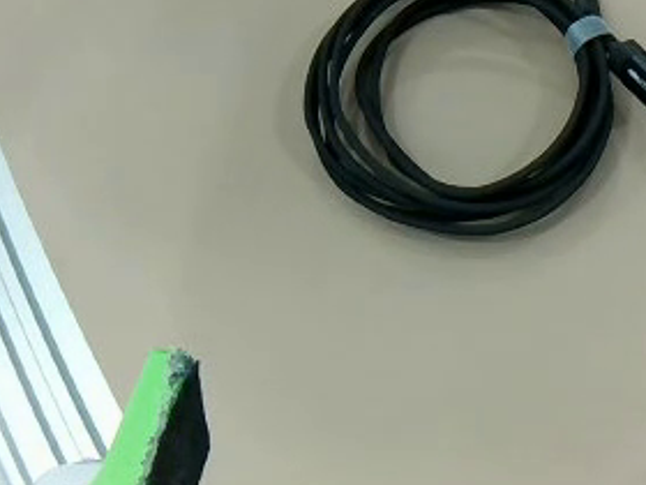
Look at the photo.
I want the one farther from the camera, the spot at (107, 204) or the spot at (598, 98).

spot at (107, 204)

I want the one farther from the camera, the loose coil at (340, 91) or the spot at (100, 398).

spot at (100, 398)

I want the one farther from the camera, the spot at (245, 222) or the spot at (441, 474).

spot at (245, 222)

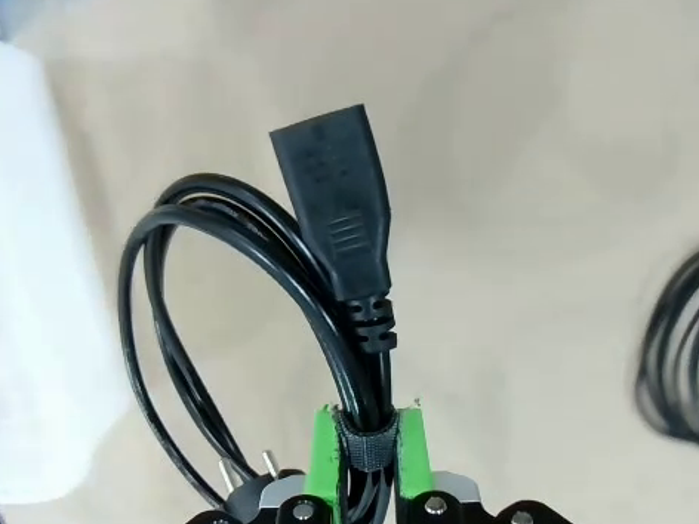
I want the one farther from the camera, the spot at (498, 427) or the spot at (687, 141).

spot at (498, 427)

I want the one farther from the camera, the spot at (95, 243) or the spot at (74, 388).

spot at (95, 243)

